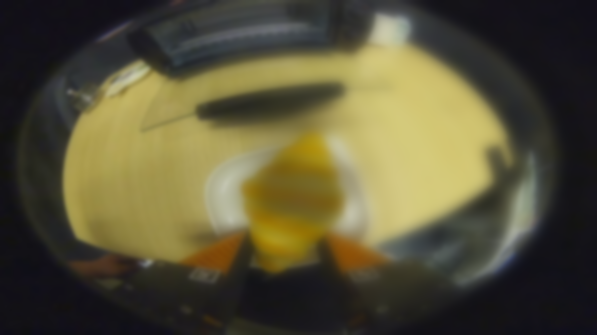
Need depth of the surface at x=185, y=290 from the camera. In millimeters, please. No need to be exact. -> 47 mm
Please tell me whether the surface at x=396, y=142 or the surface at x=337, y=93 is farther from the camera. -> The surface at x=396, y=142
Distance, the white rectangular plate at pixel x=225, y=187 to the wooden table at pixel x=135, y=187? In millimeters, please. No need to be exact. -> 139 mm
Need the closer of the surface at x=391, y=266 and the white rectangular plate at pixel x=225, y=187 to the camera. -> The surface at x=391, y=266
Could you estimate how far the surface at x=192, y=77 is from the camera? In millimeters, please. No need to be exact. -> 217 mm
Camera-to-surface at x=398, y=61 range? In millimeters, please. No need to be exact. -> 239 mm
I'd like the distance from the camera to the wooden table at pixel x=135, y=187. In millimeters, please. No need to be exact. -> 166 mm
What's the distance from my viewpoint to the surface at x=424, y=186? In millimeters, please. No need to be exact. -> 181 mm
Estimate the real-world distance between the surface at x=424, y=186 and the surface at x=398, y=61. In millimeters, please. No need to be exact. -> 258 mm
